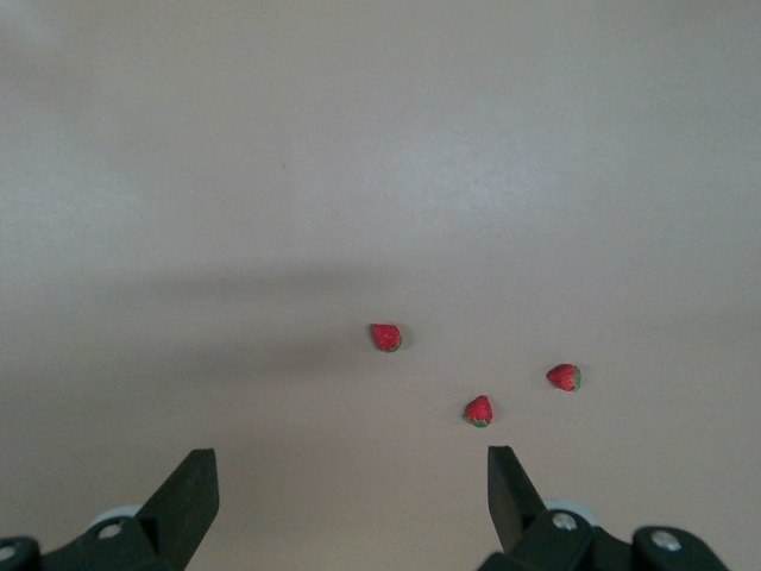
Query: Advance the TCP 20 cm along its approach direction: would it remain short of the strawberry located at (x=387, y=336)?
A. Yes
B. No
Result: A
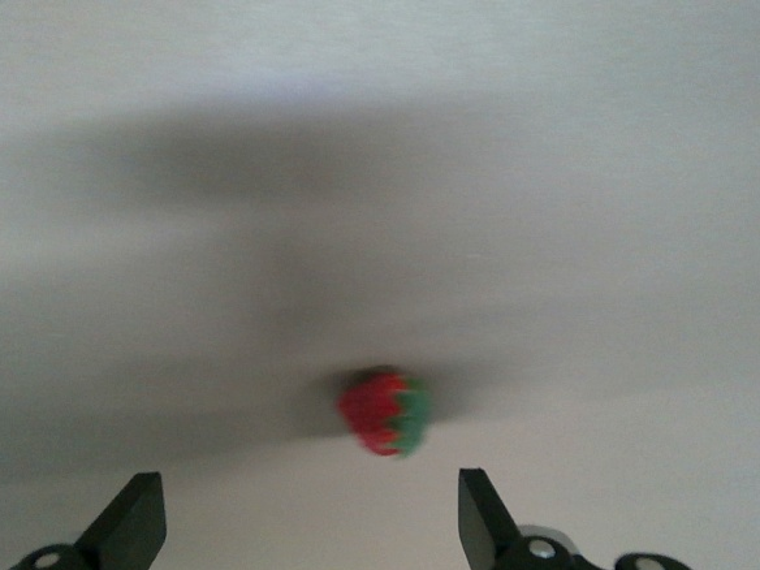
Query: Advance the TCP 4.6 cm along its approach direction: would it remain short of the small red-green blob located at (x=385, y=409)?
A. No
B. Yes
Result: A
